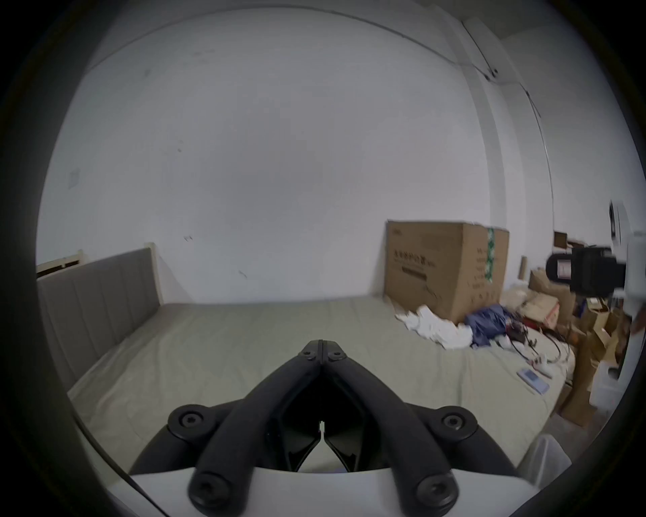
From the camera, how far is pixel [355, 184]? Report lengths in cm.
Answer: 111.8
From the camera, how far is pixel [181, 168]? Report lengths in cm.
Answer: 84.4
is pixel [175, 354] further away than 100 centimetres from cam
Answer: no
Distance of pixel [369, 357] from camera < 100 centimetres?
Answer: yes
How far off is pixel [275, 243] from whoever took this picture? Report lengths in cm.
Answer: 106.5
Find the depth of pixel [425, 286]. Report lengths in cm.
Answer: 87.7
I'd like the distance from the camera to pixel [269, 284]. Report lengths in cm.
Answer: 109.2
